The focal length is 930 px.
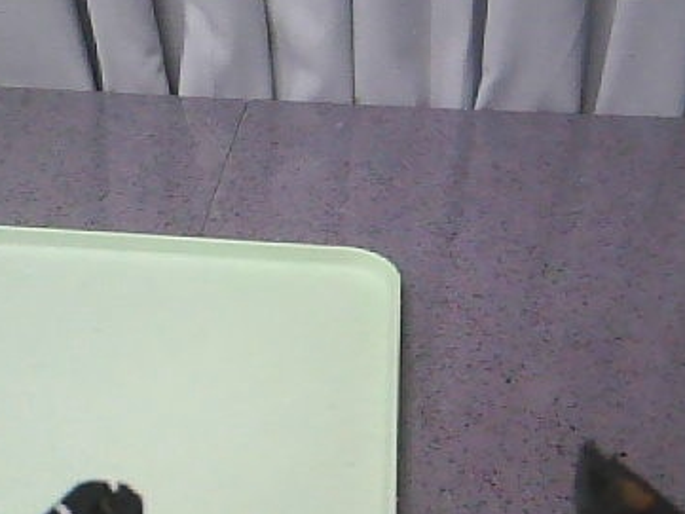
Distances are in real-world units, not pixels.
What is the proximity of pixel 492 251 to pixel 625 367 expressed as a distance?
128mm

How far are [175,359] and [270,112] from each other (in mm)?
339

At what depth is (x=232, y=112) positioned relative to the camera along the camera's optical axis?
0.777 m

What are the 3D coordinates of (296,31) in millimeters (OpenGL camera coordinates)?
(-38, 186, -779)

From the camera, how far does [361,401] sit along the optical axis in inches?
18.32

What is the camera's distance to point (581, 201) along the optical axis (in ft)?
2.166

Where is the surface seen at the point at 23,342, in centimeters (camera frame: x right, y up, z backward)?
(-16.9, -4.5, -49.3)

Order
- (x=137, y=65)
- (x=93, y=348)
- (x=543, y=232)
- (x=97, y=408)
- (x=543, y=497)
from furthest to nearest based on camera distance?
(x=137, y=65) > (x=543, y=232) > (x=93, y=348) > (x=97, y=408) > (x=543, y=497)

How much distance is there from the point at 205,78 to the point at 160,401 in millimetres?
407

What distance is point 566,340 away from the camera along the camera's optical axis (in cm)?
52.0

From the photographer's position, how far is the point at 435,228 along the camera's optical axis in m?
0.623

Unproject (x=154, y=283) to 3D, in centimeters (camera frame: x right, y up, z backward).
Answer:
(-11.0, -1.6, -54.7)

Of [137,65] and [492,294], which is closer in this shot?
[492,294]

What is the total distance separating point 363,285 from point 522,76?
31.1 centimetres

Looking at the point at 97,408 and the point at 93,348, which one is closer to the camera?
the point at 97,408

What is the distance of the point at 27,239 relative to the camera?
1.892ft

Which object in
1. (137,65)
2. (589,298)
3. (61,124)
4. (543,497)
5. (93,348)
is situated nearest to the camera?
(543,497)

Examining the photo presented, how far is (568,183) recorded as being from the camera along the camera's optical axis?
0.685 meters

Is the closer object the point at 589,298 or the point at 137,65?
the point at 589,298

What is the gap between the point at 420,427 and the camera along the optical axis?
0.455 meters

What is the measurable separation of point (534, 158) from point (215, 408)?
0.366 m

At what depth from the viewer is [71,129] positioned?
737 mm

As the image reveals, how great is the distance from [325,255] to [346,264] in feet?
0.047
